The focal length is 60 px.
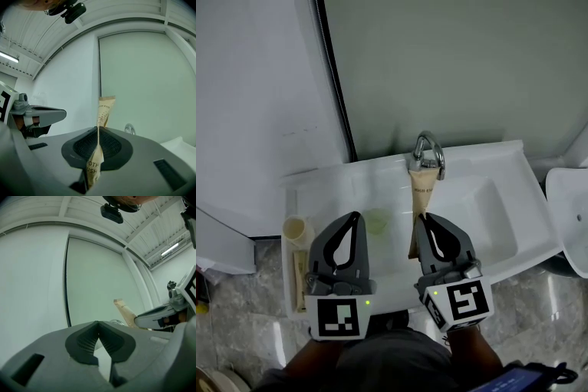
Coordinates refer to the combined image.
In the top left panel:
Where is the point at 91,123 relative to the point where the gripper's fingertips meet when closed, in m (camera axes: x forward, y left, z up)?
(0.313, 0.044, -0.139)

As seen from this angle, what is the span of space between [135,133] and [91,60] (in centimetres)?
82.8

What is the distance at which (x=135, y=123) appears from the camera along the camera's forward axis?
43.2cm

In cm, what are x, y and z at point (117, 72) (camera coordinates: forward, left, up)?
(59.5, -21.9, 27.9)

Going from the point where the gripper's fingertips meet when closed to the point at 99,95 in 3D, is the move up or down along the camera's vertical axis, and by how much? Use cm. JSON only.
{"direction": "up", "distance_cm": 8.4}

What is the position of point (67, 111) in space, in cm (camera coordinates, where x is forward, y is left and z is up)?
(53.4, 30.5, -13.6)

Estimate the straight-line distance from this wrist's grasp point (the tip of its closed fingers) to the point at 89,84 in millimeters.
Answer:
434

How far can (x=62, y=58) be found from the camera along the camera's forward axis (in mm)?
910

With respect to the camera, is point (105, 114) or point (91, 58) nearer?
point (105, 114)

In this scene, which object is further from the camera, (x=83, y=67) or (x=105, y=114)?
(x=83, y=67)

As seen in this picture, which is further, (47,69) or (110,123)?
(47,69)

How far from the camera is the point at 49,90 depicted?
825 millimetres

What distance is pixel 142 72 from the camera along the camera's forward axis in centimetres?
48.7

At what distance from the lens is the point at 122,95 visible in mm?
531

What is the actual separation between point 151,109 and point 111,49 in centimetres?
91.0

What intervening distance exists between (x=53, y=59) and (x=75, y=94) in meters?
1.56

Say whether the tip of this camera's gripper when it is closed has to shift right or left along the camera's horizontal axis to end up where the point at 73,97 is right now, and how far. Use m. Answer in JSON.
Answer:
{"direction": "left", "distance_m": 0.234}

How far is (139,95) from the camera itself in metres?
0.47

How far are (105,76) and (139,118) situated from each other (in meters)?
0.56

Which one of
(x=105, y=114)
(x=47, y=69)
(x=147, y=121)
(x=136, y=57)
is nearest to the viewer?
(x=105, y=114)

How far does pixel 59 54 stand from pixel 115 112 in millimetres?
1724

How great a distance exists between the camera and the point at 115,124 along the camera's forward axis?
0.50 meters

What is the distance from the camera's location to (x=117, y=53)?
648 mm

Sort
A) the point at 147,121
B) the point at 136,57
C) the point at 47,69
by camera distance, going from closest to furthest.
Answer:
the point at 147,121 → the point at 136,57 → the point at 47,69

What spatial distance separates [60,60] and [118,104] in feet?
4.16

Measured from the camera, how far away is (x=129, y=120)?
45.9 cm

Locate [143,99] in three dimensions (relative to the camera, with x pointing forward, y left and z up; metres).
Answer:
(0.447, -0.411, -0.009)
